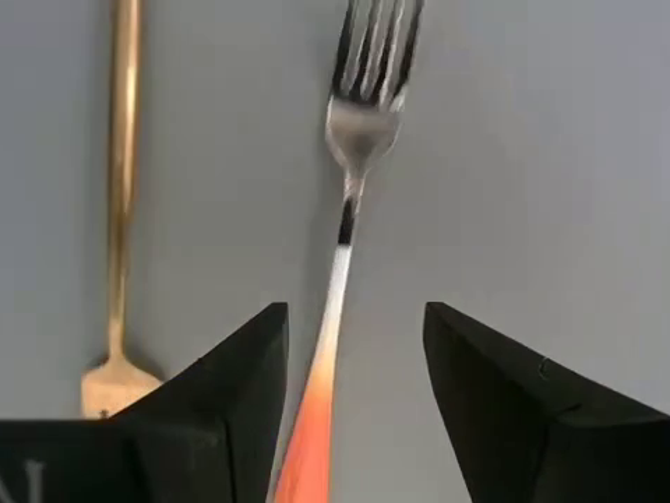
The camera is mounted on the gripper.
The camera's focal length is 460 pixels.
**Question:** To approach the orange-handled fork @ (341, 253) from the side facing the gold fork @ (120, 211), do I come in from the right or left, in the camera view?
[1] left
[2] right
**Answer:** 1

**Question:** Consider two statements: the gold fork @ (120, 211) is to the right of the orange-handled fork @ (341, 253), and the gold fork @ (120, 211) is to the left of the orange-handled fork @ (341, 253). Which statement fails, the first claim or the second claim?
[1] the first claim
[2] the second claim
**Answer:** 1

